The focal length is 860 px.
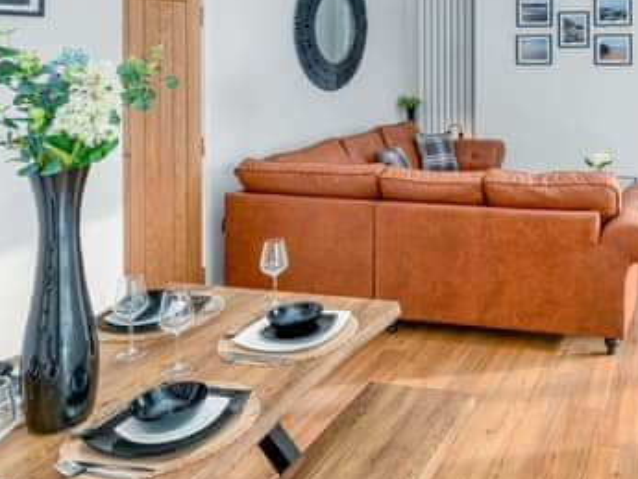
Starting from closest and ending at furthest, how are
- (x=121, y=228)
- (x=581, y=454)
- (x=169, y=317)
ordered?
(x=169, y=317)
(x=581, y=454)
(x=121, y=228)

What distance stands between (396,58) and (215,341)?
7.02 m

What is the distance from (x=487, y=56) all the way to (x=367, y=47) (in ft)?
4.06

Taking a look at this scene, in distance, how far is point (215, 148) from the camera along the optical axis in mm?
5877

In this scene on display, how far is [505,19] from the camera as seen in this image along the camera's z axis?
843 centimetres

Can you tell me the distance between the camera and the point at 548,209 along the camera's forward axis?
4476 millimetres

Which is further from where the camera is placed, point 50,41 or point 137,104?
point 50,41

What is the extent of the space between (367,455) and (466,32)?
736cm

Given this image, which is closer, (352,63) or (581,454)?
(581,454)

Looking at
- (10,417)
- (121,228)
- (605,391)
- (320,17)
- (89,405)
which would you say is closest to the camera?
(10,417)

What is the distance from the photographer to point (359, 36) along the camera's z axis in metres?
7.96

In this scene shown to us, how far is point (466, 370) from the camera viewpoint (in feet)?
13.9

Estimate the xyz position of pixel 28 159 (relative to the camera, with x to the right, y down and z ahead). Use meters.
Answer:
(-0.56, -0.15, 1.74)

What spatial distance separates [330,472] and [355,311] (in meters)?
0.61

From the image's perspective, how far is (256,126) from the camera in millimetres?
6345

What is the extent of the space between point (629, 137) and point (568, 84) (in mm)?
784

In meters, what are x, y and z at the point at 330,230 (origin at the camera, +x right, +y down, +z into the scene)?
(0.07, -0.05, 4.94)

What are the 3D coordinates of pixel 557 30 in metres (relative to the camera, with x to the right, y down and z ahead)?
(2.28, -1.99, 8.26)

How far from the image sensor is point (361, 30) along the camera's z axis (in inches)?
315

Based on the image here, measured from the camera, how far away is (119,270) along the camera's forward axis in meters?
4.81

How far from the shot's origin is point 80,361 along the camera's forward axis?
1.79 meters

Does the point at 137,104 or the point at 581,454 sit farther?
the point at 581,454

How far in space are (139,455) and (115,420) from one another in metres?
0.16
